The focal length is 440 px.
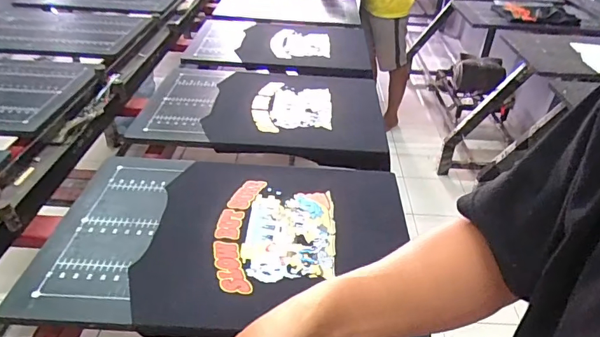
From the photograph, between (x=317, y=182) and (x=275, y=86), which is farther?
(x=275, y=86)

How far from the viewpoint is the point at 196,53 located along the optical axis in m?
1.56

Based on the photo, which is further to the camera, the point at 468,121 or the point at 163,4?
the point at 468,121

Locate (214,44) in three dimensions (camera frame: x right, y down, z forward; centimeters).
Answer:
(-30.9, -45.1, 162.4)

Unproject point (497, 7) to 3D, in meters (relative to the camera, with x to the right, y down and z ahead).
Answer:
(0.976, -0.792, 2.180)

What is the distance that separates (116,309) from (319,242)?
1.074ft

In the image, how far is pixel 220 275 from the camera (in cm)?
68.5

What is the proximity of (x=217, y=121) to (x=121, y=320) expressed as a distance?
61.1 centimetres

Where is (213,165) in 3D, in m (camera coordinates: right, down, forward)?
(-0.175, -0.007, 0.902)

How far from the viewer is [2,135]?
3.424 ft

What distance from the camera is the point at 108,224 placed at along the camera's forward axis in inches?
30.55

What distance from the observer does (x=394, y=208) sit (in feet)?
2.81

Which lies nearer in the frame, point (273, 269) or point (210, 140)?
point (273, 269)

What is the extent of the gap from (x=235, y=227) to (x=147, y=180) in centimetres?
24.0

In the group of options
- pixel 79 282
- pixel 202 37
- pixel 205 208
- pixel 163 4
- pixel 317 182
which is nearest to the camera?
pixel 79 282

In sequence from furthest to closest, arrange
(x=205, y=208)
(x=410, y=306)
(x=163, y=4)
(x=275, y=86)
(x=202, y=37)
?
(x=163, y=4) → (x=202, y=37) → (x=275, y=86) → (x=205, y=208) → (x=410, y=306)

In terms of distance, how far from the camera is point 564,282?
11.07 inches

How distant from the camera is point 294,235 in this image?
0.77m

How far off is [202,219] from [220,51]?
923 mm

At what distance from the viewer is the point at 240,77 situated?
1382mm

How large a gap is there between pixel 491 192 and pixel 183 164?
2.295ft

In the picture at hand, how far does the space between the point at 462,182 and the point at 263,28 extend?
61.79 inches

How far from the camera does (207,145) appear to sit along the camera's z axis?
3.385ft
